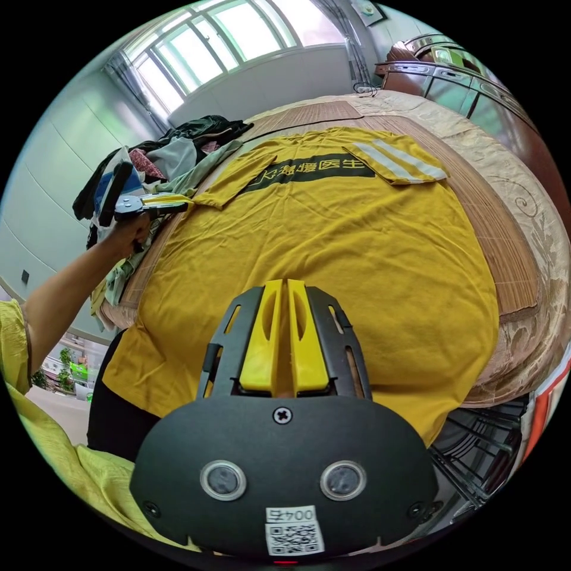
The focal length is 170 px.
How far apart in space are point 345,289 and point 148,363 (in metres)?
0.348

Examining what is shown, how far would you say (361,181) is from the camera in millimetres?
228

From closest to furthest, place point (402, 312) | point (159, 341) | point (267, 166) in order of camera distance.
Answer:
point (402, 312) → point (159, 341) → point (267, 166)

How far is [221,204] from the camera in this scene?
32.6cm

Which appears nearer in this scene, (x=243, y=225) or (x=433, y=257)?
(x=433, y=257)

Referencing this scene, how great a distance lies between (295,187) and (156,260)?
38.6cm

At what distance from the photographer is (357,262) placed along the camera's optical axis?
0.558 ft

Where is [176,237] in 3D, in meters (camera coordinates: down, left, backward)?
(-0.131, 0.275, -0.350)

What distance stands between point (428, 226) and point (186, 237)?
453 mm

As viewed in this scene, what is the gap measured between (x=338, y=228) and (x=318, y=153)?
274mm

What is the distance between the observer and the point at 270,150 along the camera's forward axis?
0.402 m

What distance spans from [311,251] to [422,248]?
135 millimetres

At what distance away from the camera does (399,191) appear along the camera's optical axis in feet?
0.632

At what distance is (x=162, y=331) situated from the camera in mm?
236

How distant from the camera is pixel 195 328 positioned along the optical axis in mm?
209

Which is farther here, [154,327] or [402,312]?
[154,327]

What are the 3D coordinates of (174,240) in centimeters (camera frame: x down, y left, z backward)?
(-12.1, 27.8, -34.6)

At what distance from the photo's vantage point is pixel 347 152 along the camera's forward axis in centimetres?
28.4

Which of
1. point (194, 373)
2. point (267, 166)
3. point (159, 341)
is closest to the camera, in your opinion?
point (194, 373)

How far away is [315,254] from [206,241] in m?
0.215

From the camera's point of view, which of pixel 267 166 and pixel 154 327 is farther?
pixel 267 166

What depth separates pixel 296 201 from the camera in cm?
25.1

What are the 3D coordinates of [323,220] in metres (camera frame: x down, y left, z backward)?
(-0.094, -0.052, -0.212)
